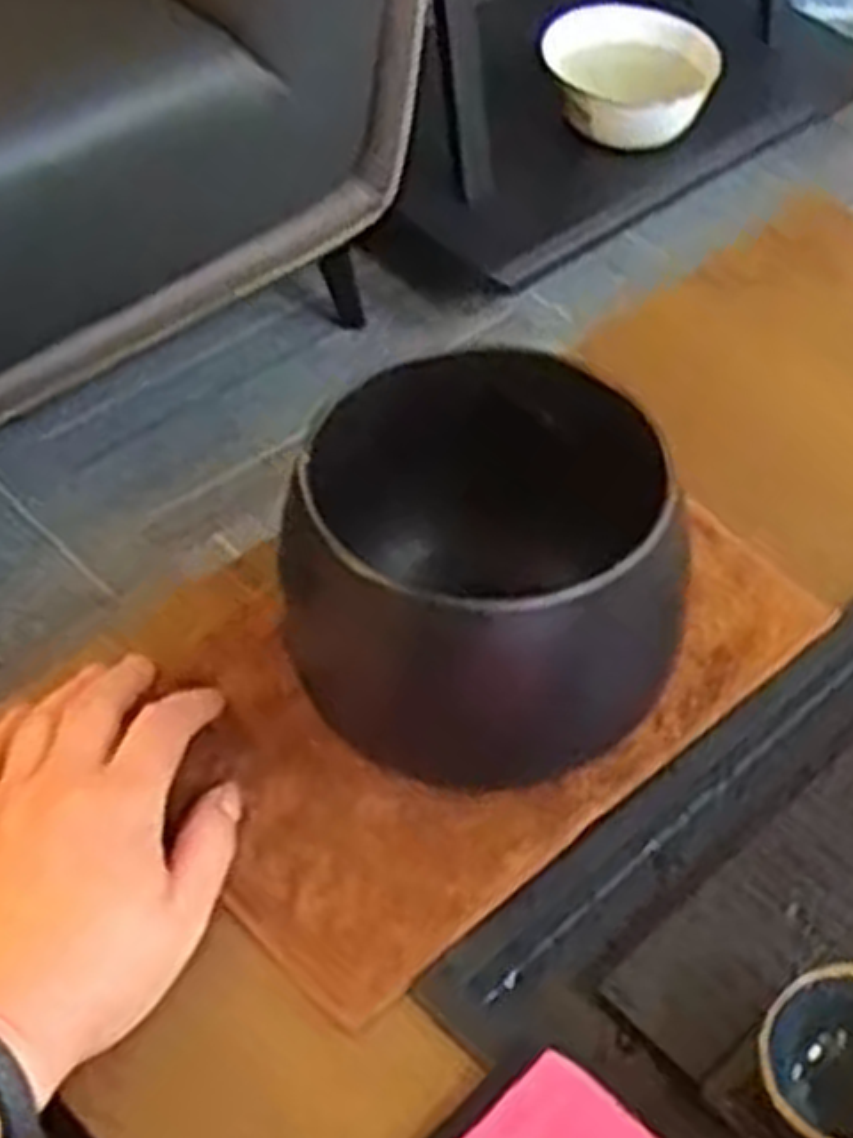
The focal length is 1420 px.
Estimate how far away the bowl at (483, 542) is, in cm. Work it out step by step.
Endpoints: (491, 344), (488, 793)
Physical size: about 16.9 cm
Size in the image = sqrt((491 - 488)^2 + (793 - 344)^2) = 449 px
Depth = focal length * physical size / size in the image = 1420 * 16.9 / 449 = 53.4 cm
